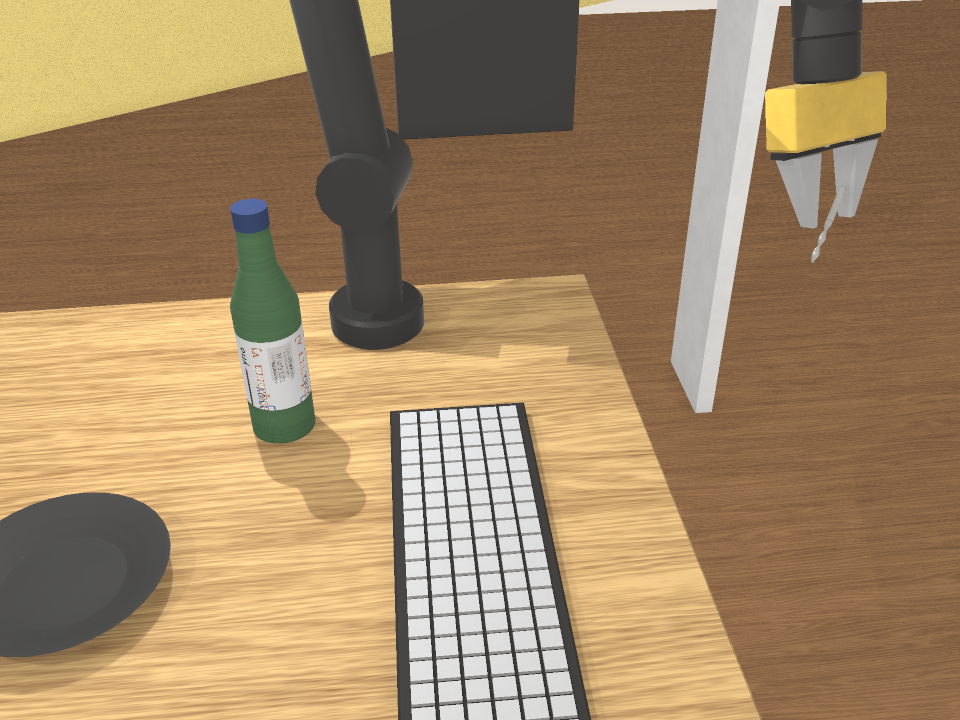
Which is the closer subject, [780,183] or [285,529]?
[285,529]

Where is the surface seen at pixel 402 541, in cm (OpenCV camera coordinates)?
(-6.3, 14.8, 78.3)

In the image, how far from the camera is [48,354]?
103.0 centimetres

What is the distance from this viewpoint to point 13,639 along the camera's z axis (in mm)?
710

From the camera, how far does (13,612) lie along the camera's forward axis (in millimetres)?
740

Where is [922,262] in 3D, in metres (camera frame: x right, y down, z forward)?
(1.379, -0.304, 3.000)

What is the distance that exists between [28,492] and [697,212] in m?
1.741

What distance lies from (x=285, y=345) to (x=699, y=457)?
5.221ft

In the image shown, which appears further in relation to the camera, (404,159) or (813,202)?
(404,159)

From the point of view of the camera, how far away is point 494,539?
2.559 feet

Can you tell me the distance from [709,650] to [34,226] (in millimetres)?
3115

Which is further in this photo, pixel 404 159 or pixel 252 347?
pixel 404 159

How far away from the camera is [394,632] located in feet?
2.382

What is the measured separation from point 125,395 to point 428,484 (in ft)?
1.142

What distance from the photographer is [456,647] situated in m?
0.694

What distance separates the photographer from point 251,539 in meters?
0.806

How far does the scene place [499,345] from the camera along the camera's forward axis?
3.398 ft
